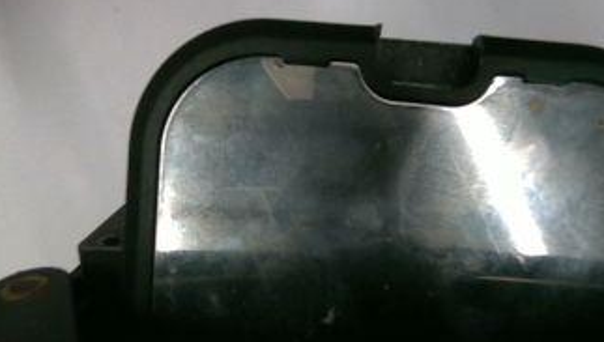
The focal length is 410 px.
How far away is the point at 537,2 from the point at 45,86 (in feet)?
0.566

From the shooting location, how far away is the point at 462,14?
13.5 cm

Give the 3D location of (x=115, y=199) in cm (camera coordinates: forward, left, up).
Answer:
(14.6, 6.5, -1.0)

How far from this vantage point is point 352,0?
13.6cm

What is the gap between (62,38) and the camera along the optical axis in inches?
5.59

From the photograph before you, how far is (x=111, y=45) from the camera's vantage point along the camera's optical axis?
0.142 meters

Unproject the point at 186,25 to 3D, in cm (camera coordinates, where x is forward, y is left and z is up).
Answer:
(14.0, 3.9, 5.0)

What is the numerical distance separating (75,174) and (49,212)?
0.053 feet

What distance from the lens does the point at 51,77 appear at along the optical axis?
143mm

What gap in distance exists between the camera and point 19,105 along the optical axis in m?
0.145

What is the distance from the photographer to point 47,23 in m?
0.142

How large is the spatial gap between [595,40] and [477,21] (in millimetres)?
42

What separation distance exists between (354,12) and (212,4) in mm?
49

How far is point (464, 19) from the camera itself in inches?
5.31

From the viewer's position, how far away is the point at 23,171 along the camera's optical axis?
14.7 centimetres

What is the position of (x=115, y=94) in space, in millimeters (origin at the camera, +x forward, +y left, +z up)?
(143, 64, 27)

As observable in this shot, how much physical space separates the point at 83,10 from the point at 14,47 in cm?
2.7

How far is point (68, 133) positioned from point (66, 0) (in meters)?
0.045
